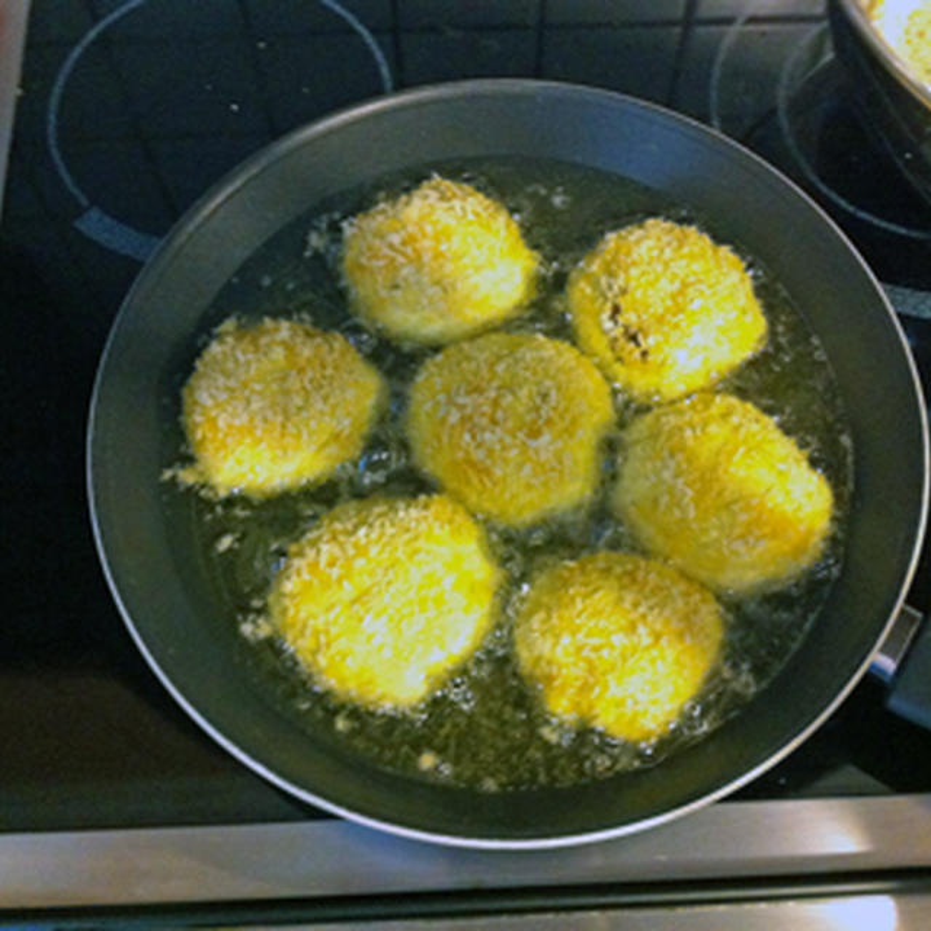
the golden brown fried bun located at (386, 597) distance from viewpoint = 50.2 cm
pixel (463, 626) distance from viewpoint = 50.8 cm
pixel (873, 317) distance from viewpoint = 53.2 cm
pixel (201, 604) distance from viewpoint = 51.9 cm
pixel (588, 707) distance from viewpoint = 49.6 cm
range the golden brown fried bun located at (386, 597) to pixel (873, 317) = 19.3 cm
